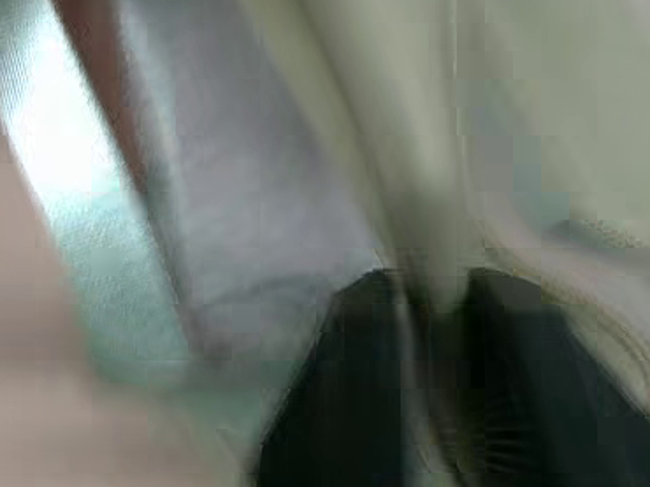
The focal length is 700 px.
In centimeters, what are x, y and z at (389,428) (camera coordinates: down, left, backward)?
(1.7, -0.6, -6.5)

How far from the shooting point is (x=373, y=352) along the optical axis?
7.2cm

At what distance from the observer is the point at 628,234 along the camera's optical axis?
4.25 inches

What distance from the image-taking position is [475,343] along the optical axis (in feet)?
0.267

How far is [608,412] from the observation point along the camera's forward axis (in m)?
0.067

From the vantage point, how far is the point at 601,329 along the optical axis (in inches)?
4.00

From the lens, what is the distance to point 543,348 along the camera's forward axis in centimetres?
7.2

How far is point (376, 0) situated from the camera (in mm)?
89

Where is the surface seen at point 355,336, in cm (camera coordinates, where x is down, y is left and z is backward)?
(1.0, -0.3, -7.4)

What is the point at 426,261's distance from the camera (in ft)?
0.285

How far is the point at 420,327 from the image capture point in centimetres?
8.6

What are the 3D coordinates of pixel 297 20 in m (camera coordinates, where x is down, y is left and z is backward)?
(-0.030, 0.004, -0.093)

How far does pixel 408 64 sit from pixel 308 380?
4.3 centimetres
